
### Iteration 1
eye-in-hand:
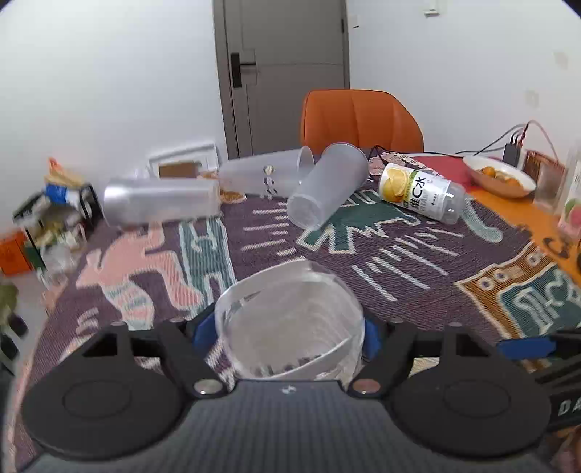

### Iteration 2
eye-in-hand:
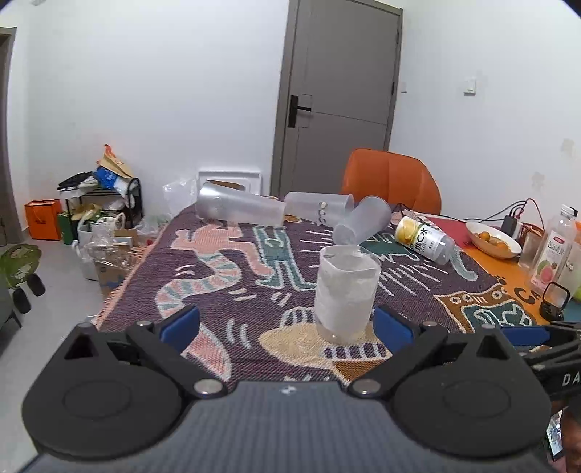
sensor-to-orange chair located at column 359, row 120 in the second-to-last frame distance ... 0.835 metres
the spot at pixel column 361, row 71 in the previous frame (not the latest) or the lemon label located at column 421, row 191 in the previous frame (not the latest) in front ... the lemon label located at column 421, row 191 in the previous frame (not the latest)
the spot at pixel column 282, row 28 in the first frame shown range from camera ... 1.273 metres
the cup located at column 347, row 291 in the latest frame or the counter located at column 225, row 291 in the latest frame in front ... the cup
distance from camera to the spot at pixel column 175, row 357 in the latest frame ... 0.071 metres
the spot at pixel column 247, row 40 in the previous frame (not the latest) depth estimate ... 1.266 metres
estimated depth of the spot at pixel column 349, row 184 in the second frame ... 0.936 metres
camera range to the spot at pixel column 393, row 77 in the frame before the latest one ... 1.150 metres
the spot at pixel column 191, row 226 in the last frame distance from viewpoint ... 0.534 metres
